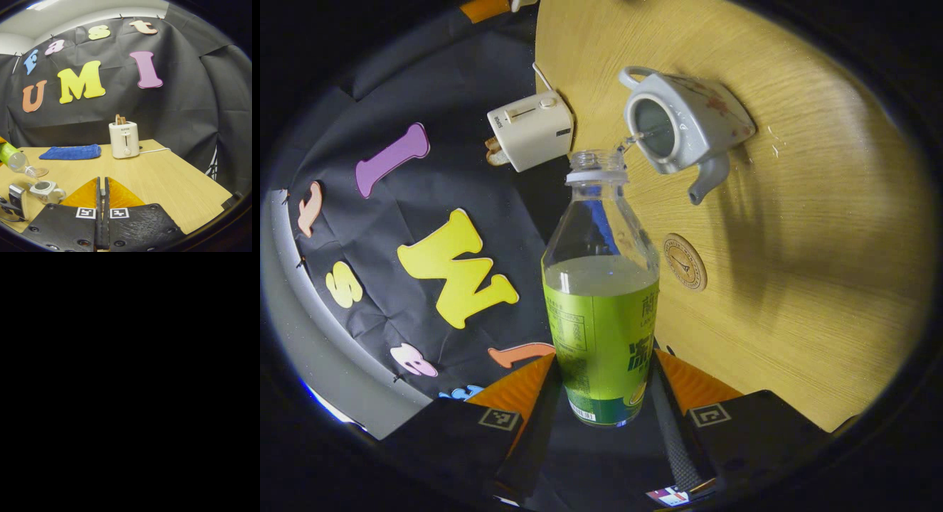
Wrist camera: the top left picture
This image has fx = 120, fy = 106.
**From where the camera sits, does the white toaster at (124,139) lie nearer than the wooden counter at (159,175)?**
No.

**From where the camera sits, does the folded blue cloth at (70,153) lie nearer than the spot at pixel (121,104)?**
Yes.

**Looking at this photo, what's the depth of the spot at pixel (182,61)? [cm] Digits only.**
57.6

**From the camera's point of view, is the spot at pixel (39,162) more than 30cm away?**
Yes.

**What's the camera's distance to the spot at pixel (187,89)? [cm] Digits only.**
59.9

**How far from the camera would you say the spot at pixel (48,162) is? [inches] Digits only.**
16.5

